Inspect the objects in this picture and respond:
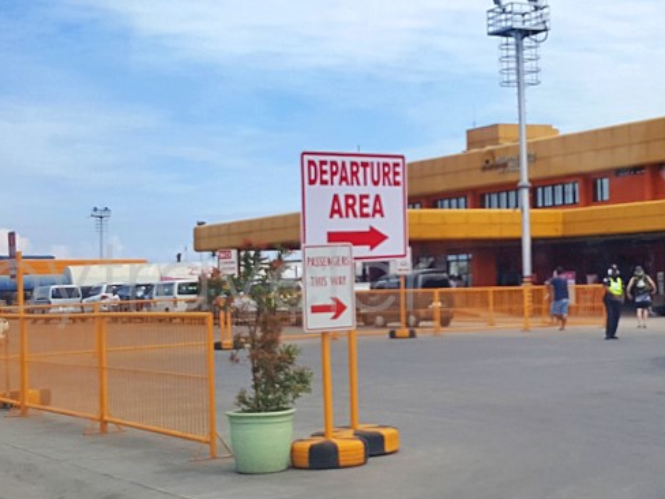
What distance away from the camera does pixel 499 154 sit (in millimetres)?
63471

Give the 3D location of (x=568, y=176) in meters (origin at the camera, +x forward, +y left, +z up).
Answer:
(61.63, -10.99, 3.39)

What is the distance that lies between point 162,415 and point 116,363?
1306mm

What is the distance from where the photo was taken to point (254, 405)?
1252 centimetres

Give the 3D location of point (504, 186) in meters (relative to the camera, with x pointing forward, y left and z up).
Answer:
(65.25, -8.46, 3.11)

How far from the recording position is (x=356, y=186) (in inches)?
506

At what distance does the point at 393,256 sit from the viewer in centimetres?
1309

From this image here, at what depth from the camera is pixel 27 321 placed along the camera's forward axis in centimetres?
1840

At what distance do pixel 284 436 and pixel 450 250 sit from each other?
53.8 metres

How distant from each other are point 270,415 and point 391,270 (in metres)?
38.5

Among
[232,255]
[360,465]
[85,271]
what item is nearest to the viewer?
[360,465]

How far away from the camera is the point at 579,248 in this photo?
59.3 m

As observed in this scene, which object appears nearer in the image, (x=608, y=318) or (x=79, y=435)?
(x=79, y=435)

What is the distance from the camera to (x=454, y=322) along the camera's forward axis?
40.3 m

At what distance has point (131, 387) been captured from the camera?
15203 millimetres

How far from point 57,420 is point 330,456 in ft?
21.4

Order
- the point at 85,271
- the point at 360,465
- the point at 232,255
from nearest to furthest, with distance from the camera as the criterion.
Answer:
1. the point at 360,465
2. the point at 232,255
3. the point at 85,271

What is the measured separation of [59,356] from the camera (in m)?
17.5

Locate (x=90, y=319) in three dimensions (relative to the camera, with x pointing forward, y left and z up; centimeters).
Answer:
(1615, 286, -84)

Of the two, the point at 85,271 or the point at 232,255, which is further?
the point at 85,271

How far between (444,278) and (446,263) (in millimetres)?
21763

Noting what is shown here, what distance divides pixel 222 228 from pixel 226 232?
3.21ft
